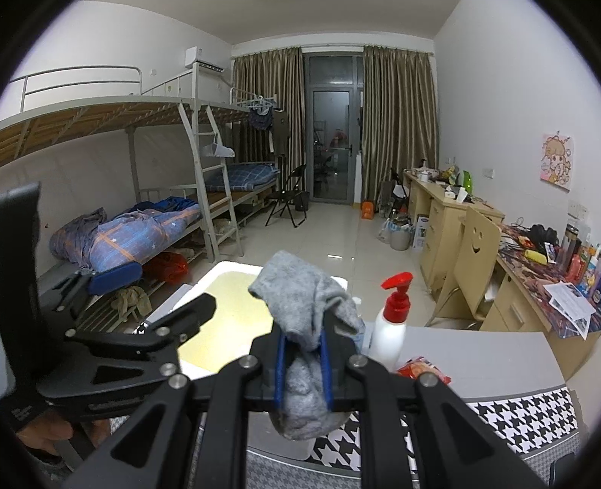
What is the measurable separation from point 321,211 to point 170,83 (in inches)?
113.65

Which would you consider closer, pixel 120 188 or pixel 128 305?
pixel 128 305

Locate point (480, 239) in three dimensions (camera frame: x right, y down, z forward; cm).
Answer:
(80.3, -3.3, 81.4)

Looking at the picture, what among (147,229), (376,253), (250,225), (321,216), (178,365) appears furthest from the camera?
(321,216)

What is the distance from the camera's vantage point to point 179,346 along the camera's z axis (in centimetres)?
9.9

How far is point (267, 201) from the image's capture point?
3457mm

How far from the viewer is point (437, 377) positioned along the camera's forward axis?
2.35 inches

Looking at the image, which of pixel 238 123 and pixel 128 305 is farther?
pixel 238 123

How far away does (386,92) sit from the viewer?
2.771 meters

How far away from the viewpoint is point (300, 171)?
2695 mm

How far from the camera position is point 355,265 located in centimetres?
207.9

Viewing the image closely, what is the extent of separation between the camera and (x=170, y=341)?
0.095m

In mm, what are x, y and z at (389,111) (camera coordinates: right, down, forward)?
(1320, -1996, 2886)

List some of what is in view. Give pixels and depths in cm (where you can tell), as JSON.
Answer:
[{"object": "grey cloth", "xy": [305, 302], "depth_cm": 10.5}, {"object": "houndstooth mat", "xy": [529, 420]}, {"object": "red snack packet", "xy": [420, 368]}, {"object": "box", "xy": [221, 270], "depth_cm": 28.8}]

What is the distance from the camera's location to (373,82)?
275.3 cm

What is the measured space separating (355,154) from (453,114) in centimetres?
171.4

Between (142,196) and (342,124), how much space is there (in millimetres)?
3044

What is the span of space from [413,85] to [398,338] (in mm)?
3812
